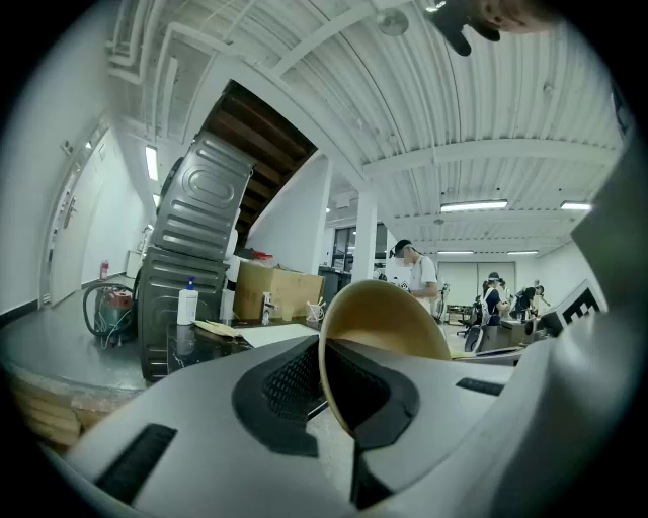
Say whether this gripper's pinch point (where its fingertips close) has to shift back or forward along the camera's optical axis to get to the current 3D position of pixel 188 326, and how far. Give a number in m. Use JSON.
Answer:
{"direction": "forward", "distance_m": 0.355}

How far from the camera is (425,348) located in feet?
0.383

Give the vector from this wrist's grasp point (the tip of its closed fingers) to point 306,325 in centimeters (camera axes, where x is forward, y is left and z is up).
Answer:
(80.8, 11.9, -36.7)

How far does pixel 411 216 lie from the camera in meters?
3.275

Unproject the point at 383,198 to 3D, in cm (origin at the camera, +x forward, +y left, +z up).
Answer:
(277.3, -116.2, 118.1)

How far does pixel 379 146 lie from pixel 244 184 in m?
1.744

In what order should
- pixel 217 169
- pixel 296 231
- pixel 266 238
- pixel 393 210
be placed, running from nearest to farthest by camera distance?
pixel 217 169 → pixel 296 231 → pixel 266 238 → pixel 393 210

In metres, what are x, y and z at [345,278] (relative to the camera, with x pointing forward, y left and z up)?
(2.356, -0.341, -0.310)

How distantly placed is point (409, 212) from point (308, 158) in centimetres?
261.1

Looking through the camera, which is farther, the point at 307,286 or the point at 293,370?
the point at 307,286

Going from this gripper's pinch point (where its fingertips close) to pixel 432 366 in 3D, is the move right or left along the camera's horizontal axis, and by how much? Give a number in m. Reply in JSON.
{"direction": "right", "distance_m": 0.040}

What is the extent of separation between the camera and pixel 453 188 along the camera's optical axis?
6.685 feet

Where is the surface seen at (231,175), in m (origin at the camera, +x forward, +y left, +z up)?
(0.898, 0.647, 0.586)

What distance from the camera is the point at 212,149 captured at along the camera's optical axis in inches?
29.90

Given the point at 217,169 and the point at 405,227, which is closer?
the point at 217,169

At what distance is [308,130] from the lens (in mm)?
1311

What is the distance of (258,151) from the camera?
1515mm

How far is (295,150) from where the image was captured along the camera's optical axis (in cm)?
165.7

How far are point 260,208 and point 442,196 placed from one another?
317.4 cm

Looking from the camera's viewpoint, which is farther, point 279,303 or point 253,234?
point 253,234

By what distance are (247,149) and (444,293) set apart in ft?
8.577

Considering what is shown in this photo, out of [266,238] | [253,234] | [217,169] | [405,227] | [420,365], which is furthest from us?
[405,227]

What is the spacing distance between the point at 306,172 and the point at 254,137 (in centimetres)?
80.8

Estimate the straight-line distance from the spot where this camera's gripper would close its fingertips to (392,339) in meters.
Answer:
0.069

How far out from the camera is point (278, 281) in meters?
0.969

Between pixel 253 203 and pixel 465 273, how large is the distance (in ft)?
19.648

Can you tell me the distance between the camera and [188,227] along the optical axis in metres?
0.721
